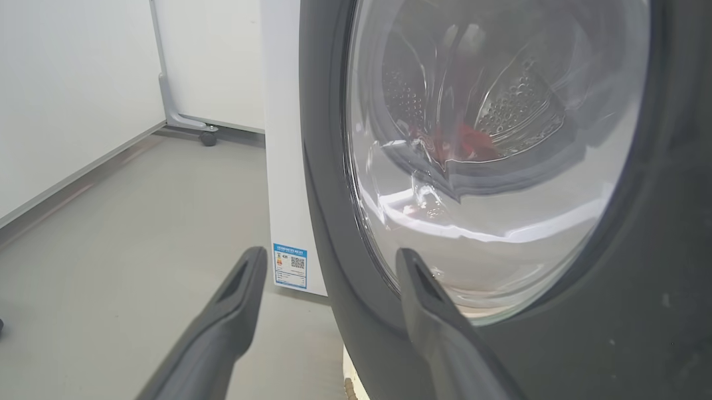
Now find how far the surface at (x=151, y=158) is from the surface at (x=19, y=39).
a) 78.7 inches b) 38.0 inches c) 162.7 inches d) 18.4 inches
d
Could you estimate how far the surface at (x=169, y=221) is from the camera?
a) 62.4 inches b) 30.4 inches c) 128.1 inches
b
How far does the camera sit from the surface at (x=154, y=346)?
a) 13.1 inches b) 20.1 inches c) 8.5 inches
b
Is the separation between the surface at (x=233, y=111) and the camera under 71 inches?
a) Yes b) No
a
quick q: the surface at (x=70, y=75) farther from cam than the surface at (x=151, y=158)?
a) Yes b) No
b
